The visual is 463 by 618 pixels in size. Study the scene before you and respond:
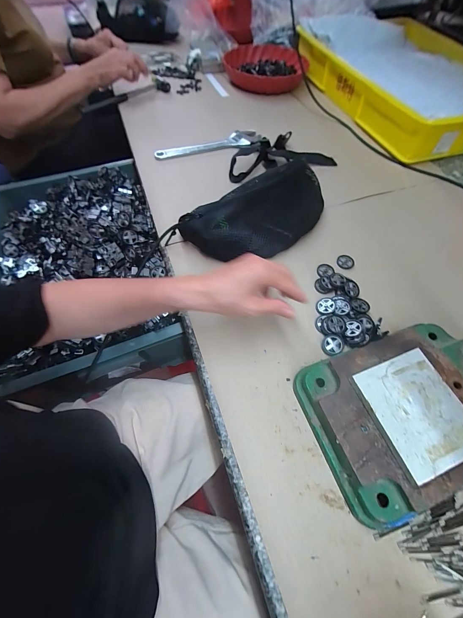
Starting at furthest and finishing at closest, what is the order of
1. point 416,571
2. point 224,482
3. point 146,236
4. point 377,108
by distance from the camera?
point 224,482
point 377,108
point 146,236
point 416,571

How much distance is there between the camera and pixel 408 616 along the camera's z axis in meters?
0.23

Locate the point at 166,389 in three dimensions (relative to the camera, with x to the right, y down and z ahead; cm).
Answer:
(-11.2, 13.8, 46.2)

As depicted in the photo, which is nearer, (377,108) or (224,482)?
(377,108)

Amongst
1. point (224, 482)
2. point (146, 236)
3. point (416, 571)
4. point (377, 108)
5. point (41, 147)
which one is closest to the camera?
point (416, 571)

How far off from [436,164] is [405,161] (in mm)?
79

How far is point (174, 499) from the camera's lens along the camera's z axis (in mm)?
441

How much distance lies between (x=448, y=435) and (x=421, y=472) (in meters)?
0.05

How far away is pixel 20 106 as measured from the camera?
606 mm

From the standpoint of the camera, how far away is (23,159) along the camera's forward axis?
0.77 metres

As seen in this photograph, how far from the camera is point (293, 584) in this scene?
9.66 inches

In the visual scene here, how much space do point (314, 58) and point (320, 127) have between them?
293mm

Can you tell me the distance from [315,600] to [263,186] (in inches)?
19.06

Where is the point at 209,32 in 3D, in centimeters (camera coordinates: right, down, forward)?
(-7.1, -89.8, 83.9)

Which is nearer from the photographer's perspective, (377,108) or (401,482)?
(401,482)

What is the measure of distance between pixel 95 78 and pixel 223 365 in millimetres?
782

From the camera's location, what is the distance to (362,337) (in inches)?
13.75

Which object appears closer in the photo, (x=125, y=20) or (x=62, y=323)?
(x=62, y=323)

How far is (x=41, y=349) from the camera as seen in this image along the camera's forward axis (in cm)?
44.4

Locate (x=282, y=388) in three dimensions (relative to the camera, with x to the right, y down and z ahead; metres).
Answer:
(0.064, 0.100, 0.334)

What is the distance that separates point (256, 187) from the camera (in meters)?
0.41

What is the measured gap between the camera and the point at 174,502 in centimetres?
44.0

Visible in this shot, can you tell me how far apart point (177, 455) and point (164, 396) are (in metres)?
0.10
